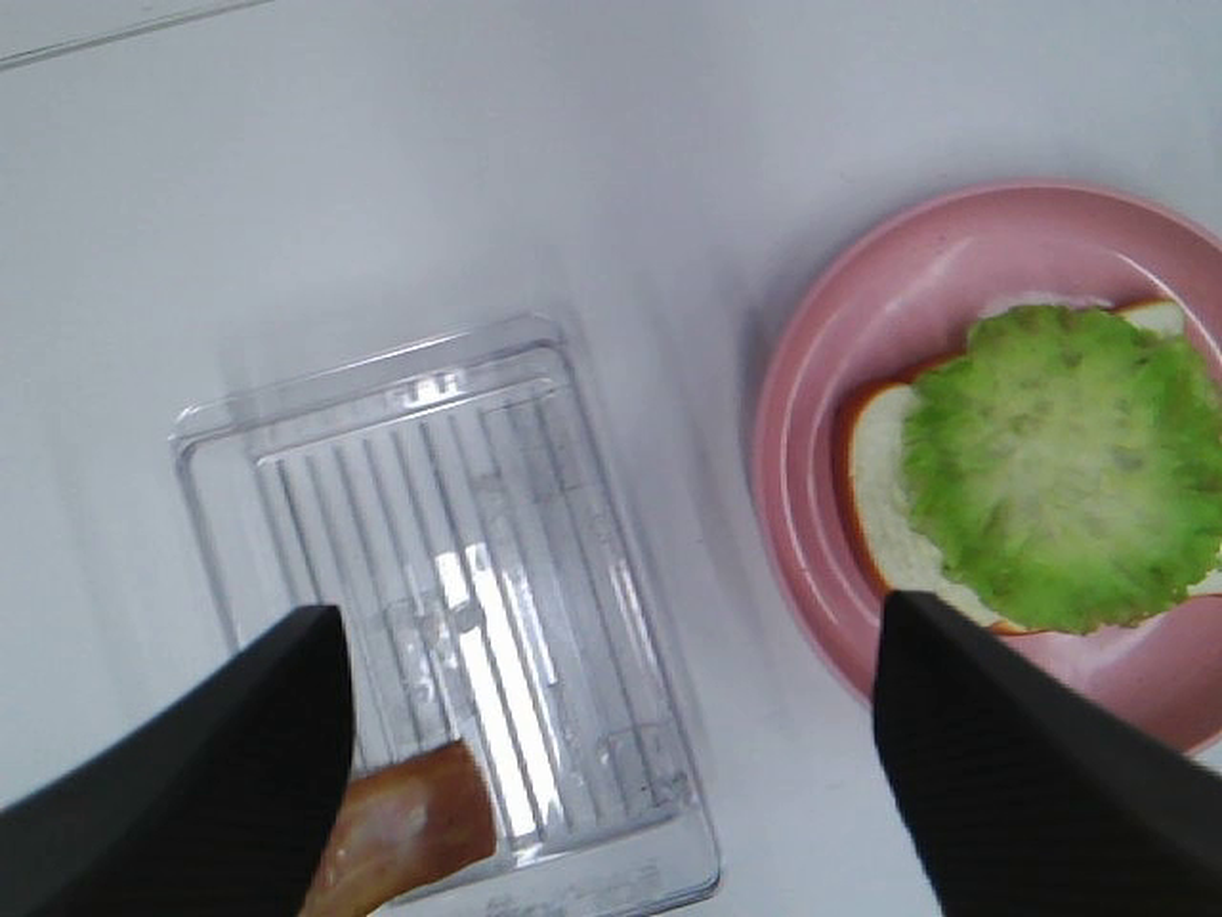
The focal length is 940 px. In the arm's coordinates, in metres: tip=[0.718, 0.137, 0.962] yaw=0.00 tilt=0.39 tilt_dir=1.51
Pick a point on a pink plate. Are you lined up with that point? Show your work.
Pink plate: at (961, 256)
Where the gripper would land: (576, 516)
Offset right in the image ≈ 0.142 m
Offset up in the image ≈ 0.100 m
Image right, in the arm's axes = (cos(yaw), sin(yaw)) = (cos(0.00), sin(0.00)) = (1.000, 0.000)
Image up, in the arm's axes = (-sin(yaw), cos(yaw)) = (0.000, 1.000)
Move = offset right * image right + offset up * image up = 0.142 * (1.000, 0.000) + 0.100 * (0.000, 1.000) = (0.142, 0.100) m
New position = tip + move = (0.718, 0.137) + (0.142, 0.100) = (0.860, 0.237) m
Distance to move = sqrt(0.142^2 + 0.100^2) = 0.174 m
Lined up (within 0.02 m)? 0.174 >= 0.02, so no
